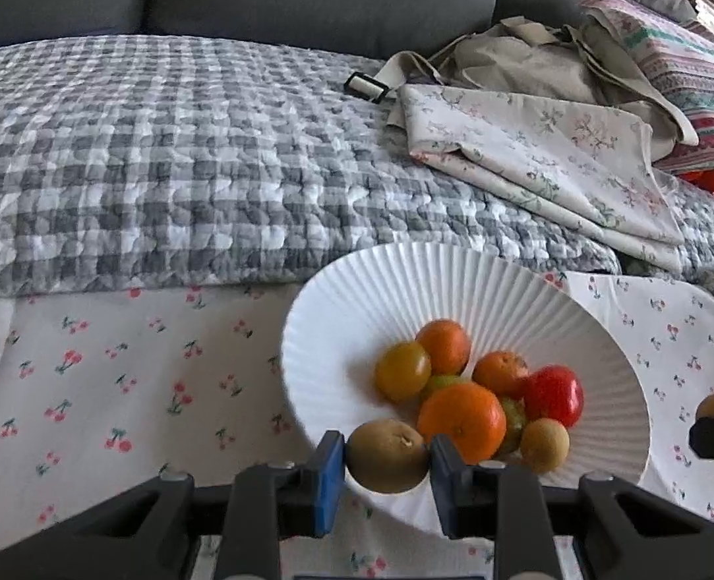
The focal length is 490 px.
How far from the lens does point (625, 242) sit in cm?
41.2

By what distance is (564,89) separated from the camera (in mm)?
561

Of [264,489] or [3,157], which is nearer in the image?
[264,489]

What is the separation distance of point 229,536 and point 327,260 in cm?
26.5

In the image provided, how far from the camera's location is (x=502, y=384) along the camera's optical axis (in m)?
0.261

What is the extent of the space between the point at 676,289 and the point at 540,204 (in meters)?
0.161

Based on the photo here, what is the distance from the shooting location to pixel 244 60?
58.4 cm

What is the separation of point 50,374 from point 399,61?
58.4cm

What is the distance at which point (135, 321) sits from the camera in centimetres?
28.1

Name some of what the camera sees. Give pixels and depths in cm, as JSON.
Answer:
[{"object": "brown kiwi-like fruit", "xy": [387, 455], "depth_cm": 13.5}, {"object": "grey checked quilt", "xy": [130, 162], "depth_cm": 30.8}, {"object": "white ribbed bowl", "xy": [367, 287], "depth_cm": 30.0}, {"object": "cherry-print cloth", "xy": [31, 385], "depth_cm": 23.1}, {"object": "small tan fruit", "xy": [544, 444], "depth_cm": 22.0}, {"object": "red tomato", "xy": [554, 394], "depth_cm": 24.3}]

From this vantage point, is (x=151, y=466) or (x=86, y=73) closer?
(x=151, y=466)

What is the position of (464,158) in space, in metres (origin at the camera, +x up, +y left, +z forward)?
(0.110, -0.088, 0.392)

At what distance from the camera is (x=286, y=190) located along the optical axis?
1.106 feet

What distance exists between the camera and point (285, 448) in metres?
0.235

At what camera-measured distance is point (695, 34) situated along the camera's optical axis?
604mm

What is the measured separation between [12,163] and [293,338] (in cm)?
24.8

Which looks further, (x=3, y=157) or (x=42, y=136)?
(x=42, y=136)

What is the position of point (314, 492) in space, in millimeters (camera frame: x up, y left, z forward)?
(-43, 10, 99)
